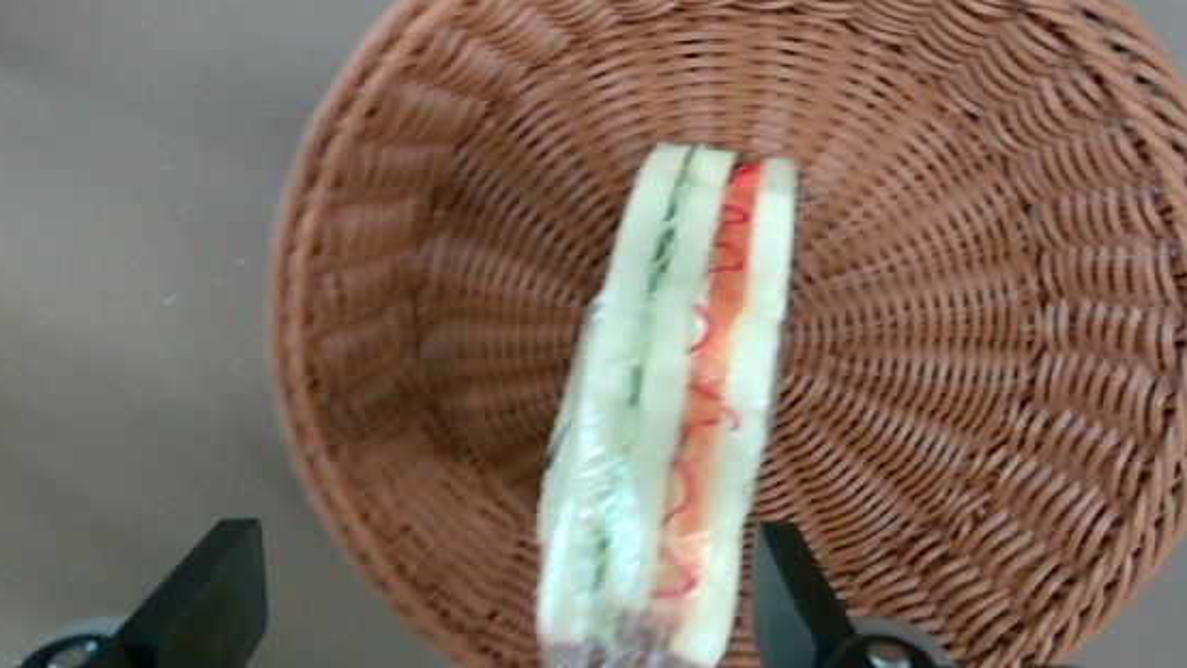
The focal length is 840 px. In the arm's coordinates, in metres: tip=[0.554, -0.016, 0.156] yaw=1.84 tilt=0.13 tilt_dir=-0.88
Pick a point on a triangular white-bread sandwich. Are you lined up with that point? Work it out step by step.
Triangular white-bread sandwich: at (660, 437)
Spot straight below the gripper: (563, 395)
Gap right in the image ≈ 0.027 m
Gap up in the image ≈ -0.003 m
Image right, in the arm's axes = (cos(yaw), sin(yaw)) = (cos(1.84), sin(1.84)) = (-0.266, 0.964)
Image up, in the arm's axes = (-sin(yaw), cos(yaw)) = (-0.964, -0.266)
Move = gap right · image right + gap up · image up = 0.027 · (-0.266, 0.964) + (-0.003) · (-0.964, -0.266) = (-0.004, 0.027) m
Target = tip + move = (0.554, -0.016) + (-0.004, 0.027) = (0.550, 0.011) m
Distance to move = √((-0.004)² + 0.027²) = 0.027 m
Lined up (within 0.02 m)? 0.027 ≥ 0.02, so no
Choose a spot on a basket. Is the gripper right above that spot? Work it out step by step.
Basket: at (1012, 357)
Spot straight below the gripper: (563, 395)
Gap right in the image ≈ 0.147 m
Gap up in the image ≈ -0.007 m, after correcting for the viewing angle (in raw pixels, the point is above the landing spot)
Image right, in the arm's axes = (cos(yaw), sin(yaw)) = (cos(1.84), sin(1.84)) = (-0.266, 0.964)
Image up, in the arm's axes = (-sin(yaw), cos(yaw)) = (-0.964, -0.266)
Move = gap right · image right + gap up · image up = 0.147 · (-0.266, 0.964) + (-0.007) · (-0.964, -0.266) = (-0.032, 0.144) m
Target = tip + move = (0.554, -0.016) + (-0.032, 0.144) = (0.522, 0.128) m
Distance to move = √((-0.032)² + 0.144²) = 0.148 m
Lined up (within 0.02 m)? 0.148 ≥ 0.02, so no
